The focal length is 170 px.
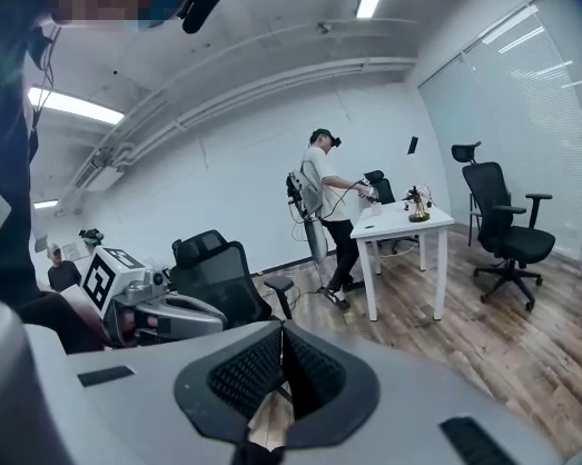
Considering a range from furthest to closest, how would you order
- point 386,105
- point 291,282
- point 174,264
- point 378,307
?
point 174,264 → point 386,105 → point 378,307 → point 291,282

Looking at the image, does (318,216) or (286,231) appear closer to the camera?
(318,216)

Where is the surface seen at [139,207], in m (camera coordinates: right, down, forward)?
(-3.124, -0.558, 2.757)

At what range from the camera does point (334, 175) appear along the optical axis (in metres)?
1.27

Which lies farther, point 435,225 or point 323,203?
point 323,203

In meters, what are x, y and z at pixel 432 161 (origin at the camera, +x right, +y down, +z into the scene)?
(2.440, -1.245, 2.325)

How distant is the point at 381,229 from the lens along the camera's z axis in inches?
37.13

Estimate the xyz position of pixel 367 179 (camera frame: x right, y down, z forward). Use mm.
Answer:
(1171, -813, 2405)

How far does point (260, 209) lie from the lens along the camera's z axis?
8.922 ft

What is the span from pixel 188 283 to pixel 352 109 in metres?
3.21

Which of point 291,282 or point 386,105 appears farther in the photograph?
point 386,105

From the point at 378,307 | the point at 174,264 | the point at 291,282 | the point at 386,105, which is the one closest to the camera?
the point at 291,282

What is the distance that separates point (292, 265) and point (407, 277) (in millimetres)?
1803

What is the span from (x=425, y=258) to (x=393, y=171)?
1511 millimetres

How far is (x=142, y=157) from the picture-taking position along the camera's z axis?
8.458 feet

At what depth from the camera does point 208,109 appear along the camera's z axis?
203.7cm

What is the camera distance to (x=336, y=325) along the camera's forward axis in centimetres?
128.5

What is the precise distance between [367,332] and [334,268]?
1.25 m

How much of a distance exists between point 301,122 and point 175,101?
7.023 feet

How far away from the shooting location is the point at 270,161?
101.74 inches

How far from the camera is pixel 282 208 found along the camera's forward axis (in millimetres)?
2701

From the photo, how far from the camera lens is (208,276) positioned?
38.97 inches

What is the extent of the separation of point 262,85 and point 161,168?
232.1 cm
